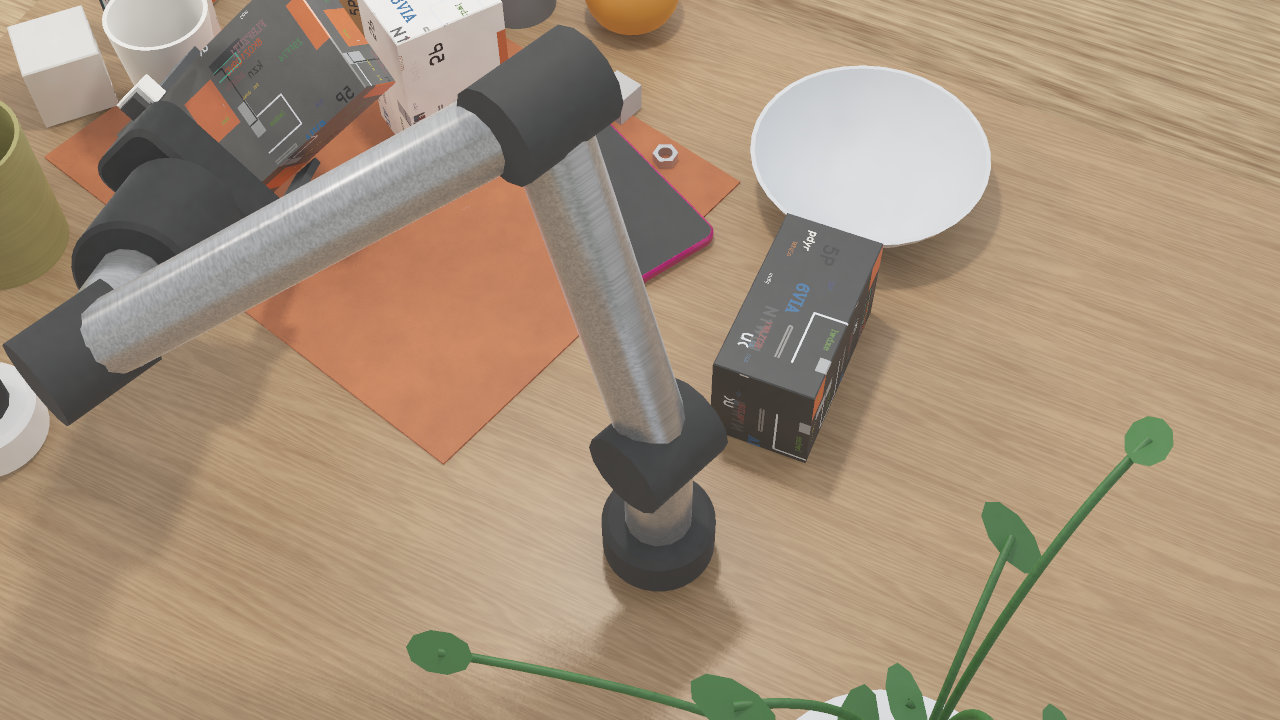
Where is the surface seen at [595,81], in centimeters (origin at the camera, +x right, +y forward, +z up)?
(-2.0, 70.7, 12.6)

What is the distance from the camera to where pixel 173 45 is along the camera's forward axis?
3.450 feet

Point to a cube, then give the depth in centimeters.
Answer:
(62,66), 112.5 centimeters

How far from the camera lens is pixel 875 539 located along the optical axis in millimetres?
965

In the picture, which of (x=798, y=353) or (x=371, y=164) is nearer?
(x=371, y=164)

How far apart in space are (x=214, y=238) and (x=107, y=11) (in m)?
0.39

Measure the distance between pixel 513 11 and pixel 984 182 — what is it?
387 mm

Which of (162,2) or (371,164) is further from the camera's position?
(162,2)

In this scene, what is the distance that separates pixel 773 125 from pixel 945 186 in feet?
0.42

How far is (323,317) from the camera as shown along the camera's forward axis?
1.06 metres

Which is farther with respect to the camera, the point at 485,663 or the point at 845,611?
the point at 845,611

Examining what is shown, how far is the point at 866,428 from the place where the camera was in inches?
39.76

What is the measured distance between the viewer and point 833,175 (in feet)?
3.69

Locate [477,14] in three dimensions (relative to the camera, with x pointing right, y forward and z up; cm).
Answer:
(-10.9, 105.1, 23.2)

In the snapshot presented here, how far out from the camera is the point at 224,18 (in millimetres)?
1229

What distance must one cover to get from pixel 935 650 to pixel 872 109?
41.8 cm

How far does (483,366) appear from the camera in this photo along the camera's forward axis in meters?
1.04

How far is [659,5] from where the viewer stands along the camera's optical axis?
1172 mm
